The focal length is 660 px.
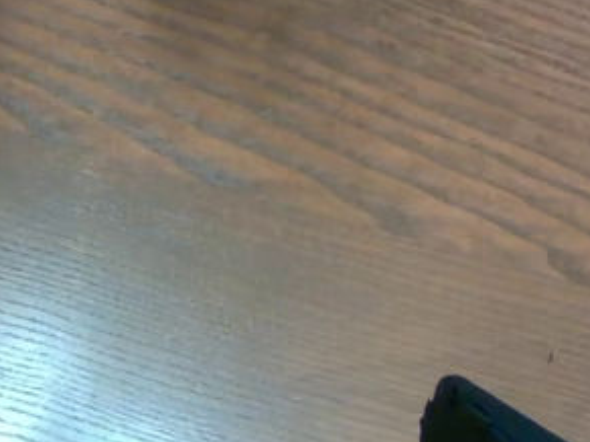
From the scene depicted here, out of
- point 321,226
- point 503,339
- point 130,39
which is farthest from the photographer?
point 503,339

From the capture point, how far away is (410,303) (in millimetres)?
315

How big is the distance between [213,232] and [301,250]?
0.040m

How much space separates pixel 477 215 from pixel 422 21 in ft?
0.297

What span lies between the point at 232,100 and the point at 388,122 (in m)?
0.070

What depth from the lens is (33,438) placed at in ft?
0.933

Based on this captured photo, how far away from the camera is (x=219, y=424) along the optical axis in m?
0.302

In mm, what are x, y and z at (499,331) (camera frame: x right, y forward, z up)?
(90, 325, -49)

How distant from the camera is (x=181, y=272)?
29.1cm

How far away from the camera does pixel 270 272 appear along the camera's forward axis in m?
0.300

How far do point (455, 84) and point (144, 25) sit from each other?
141 mm

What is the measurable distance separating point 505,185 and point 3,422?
25.0 cm

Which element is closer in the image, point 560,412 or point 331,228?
point 331,228

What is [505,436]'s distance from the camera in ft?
0.270

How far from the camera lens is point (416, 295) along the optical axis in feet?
1.034

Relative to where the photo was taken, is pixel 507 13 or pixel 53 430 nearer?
pixel 53 430

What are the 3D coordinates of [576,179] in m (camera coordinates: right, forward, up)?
(0.124, 0.326, 0.020)

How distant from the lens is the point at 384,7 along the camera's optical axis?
30.0 centimetres

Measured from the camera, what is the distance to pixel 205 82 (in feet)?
0.936

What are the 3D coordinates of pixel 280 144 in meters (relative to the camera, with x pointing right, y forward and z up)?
(-0.007, 0.295, 0.034)

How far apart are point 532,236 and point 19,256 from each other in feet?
0.756

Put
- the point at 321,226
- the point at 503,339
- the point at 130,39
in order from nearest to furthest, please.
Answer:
1. the point at 130,39
2. the point at 321,226
3. the point at 503,339

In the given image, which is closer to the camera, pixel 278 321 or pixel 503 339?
pixel 278 321
